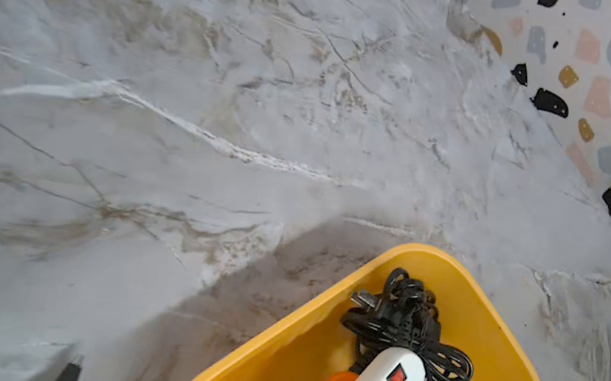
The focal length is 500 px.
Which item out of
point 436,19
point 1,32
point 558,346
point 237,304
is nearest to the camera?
point 237,304

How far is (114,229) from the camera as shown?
0.34 metres

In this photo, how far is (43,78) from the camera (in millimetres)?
386

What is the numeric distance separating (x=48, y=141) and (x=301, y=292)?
20.1 cm

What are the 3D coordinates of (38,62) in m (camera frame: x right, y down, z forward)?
(-0.191, -0.080, 0.390)

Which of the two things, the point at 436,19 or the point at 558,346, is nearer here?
the point at 558,346

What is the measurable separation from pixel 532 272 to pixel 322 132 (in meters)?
0.23

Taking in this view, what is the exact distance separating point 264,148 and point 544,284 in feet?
0.93

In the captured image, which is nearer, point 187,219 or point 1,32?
point 187,219

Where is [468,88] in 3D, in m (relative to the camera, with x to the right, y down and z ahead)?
(0.172, -0.093, 0.545)

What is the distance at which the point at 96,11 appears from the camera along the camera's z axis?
16.92 inches

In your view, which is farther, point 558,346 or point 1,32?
point 558,346

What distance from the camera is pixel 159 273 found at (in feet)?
1.11

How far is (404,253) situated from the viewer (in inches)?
13.30

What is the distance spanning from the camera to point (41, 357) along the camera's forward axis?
29.0 centimetres

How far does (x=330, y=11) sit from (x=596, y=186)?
0.37m

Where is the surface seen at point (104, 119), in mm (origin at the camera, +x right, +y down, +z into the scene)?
(-145, -44, 385)

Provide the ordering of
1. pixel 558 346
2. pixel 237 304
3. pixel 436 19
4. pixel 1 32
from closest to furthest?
pixel 237 304 → pixel 1 32 → pixel 558 346 → pixel 436 19

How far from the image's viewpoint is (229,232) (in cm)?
37.2

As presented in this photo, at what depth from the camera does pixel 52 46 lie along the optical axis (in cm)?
40.0

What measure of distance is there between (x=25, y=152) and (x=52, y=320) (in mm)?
112

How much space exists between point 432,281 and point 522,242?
0.538ft

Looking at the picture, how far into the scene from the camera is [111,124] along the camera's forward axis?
384mm
